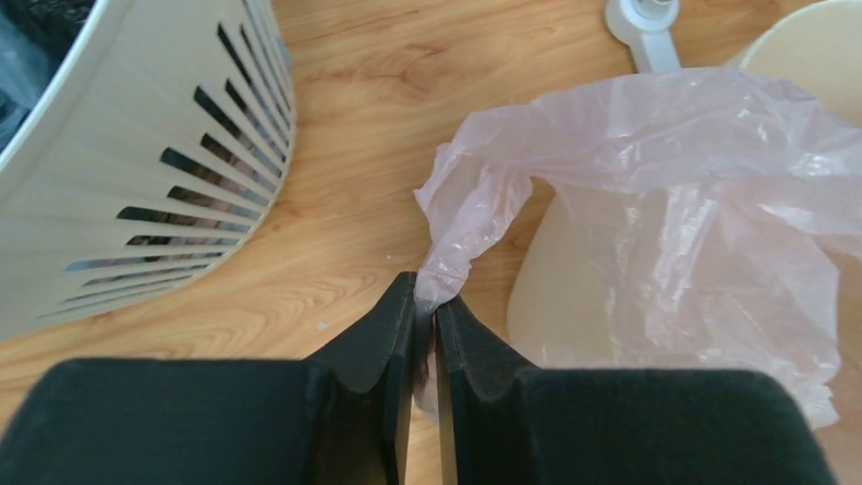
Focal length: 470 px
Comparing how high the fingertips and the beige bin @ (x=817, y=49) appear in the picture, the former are lower.
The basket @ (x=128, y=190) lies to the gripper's left.
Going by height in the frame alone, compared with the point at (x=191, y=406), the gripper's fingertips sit higher.
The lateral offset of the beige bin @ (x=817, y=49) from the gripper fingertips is 150 millimetres to the right.
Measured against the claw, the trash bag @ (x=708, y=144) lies right.
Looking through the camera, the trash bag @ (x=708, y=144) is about 144 millimetres away.
